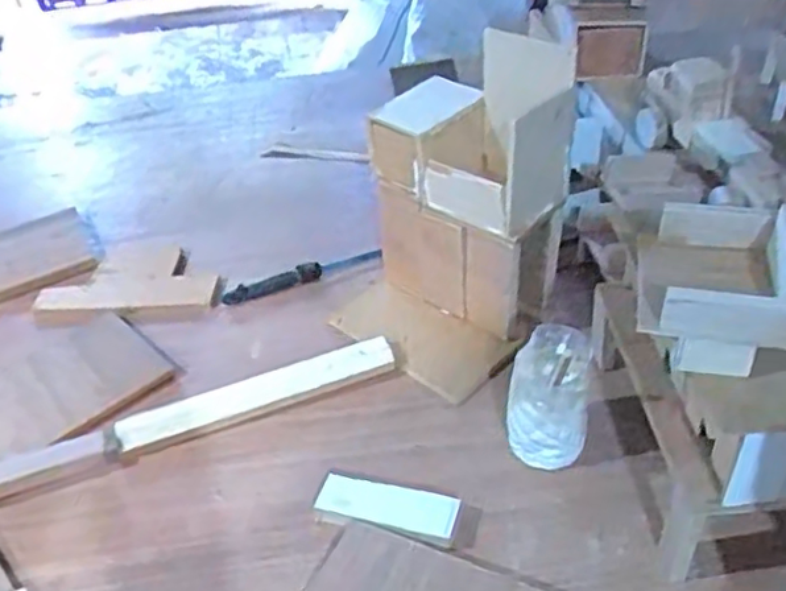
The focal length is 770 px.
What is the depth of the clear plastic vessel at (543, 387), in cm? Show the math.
Edges: (554, 323), (544, 470)
Physical size ≈ 12.2 cm
Size in the image = √((554 − 544)² + (470 − 323)²) = 147 px
Distance = focal length × physical size / size in the image = 770 × 12.2 / 147 = 63.9 cm
